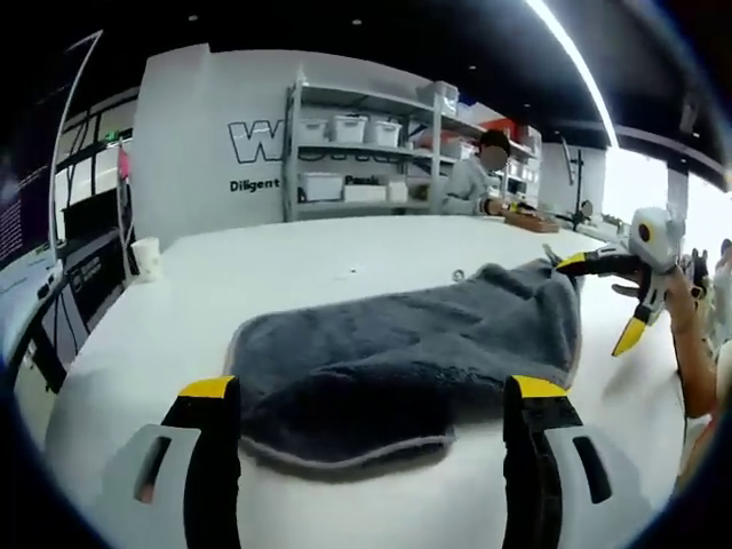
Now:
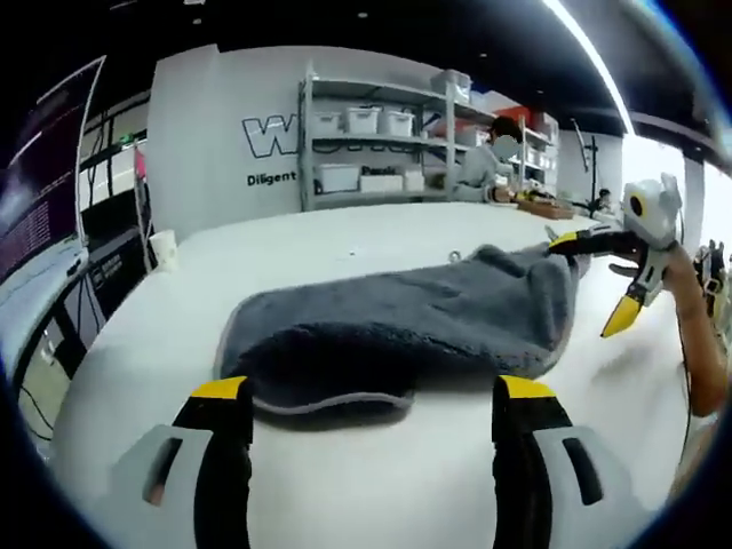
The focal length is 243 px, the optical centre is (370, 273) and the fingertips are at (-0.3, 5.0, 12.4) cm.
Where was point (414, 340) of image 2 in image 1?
[462, 377]
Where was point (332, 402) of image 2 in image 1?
[381, 453]
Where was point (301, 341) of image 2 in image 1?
[338, 386]
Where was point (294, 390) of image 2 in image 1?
[333, 442]
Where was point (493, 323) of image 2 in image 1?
[509, 347]
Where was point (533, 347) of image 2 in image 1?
[550, 368]
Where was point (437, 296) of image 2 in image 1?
[448, 319]
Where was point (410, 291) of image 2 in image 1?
[420, 314]
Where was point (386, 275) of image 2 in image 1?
[392, 296]
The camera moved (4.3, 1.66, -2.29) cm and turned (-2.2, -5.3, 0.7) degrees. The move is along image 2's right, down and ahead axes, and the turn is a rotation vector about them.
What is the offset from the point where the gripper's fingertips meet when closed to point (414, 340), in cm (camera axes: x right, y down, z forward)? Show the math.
Same point in image 1: (462, 377)
Lens distortion: too large to triangulate
Depth ≈ 16.5 cm
Right of the camera ≈ 3.1 cm
Down from the camera ≈ 4.7 cm
Offset = (right, down, depth) - fingertips = (3.1, 4.7, 16.5) - (-0.3, 5.0, 12.4) = (3.4, -0.3, 4.1) cm
Would the fingertips close on that exact spot? no
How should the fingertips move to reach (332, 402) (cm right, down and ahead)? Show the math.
Same point in image 1: (381, 453)
Lens distortion: too large to triangulate
Depth ≈ 14.0 cm
Right of the camera ≈ -2.5 cm
Down from the camera ≈ 8.3 cm
Offset = (right, down, depth) - fingertips = (-2.5, 8.3, 14.0) - (-0.3, 5.0, 12.4) = (-2.2, 3.3, 1.6) cm
Would the fingertips close on that exact spot? no
